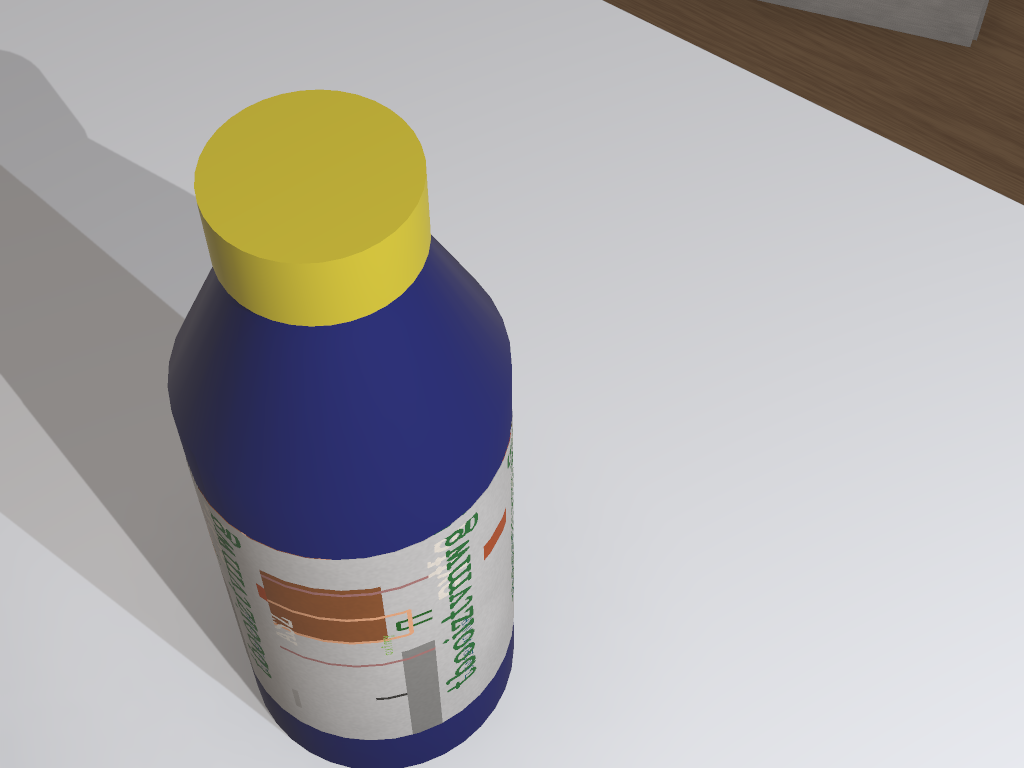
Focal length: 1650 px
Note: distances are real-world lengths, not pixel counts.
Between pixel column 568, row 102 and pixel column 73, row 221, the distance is 12.4 cm.
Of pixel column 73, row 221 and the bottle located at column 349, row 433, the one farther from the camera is pixel column 73, row 221.
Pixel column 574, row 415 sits 35.9 cm from the camera.
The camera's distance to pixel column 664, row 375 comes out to 36.5 cm.
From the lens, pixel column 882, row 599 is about 33.3 cm away.
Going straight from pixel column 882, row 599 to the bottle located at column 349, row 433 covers 14.9 cm.
